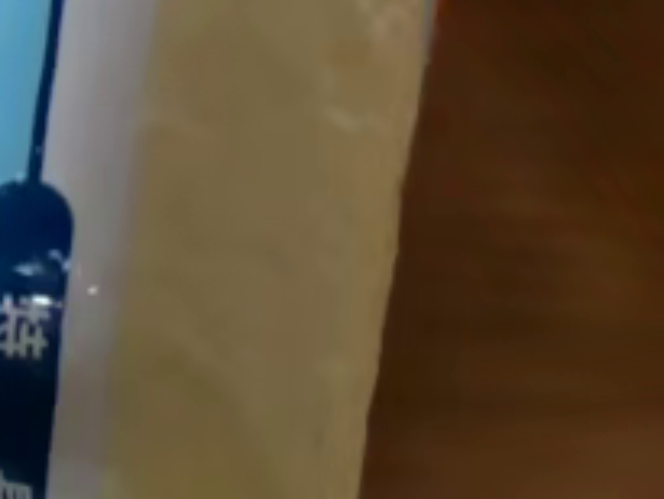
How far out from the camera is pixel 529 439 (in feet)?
0.84

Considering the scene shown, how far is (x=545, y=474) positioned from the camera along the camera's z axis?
257 millimetres

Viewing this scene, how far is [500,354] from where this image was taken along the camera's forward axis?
25.1cm

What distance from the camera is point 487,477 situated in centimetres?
25.2

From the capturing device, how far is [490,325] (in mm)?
249

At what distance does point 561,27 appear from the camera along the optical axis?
0.25 m

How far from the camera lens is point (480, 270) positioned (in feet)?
0.81

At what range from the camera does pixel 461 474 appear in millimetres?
250
